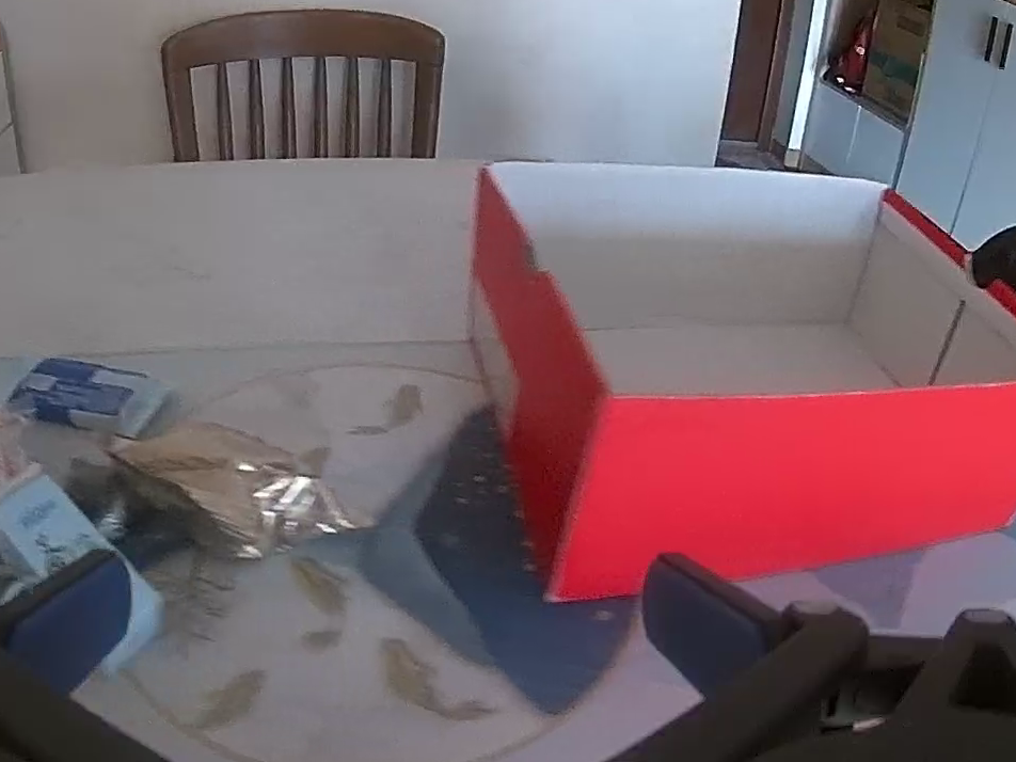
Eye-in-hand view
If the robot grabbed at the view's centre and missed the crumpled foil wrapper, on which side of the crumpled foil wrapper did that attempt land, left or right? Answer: Right.
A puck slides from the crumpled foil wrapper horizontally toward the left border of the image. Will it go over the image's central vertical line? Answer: No.
